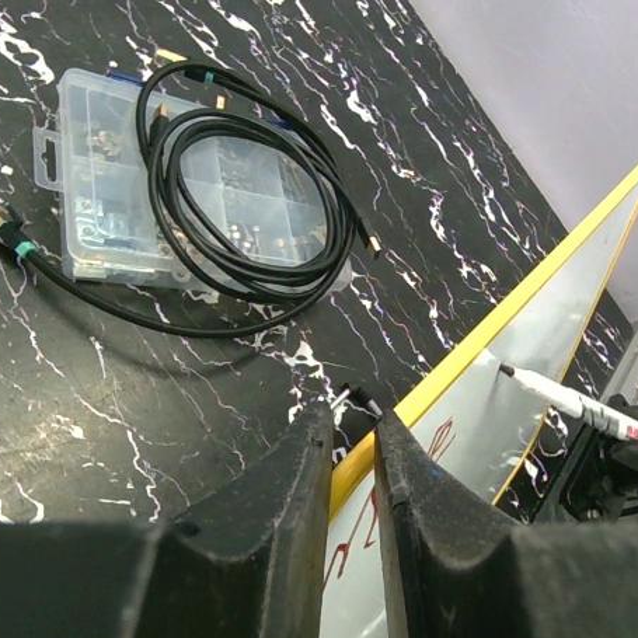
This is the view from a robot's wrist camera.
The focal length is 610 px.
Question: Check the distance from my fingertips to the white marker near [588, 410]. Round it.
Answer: Approximately 0.14 meters.

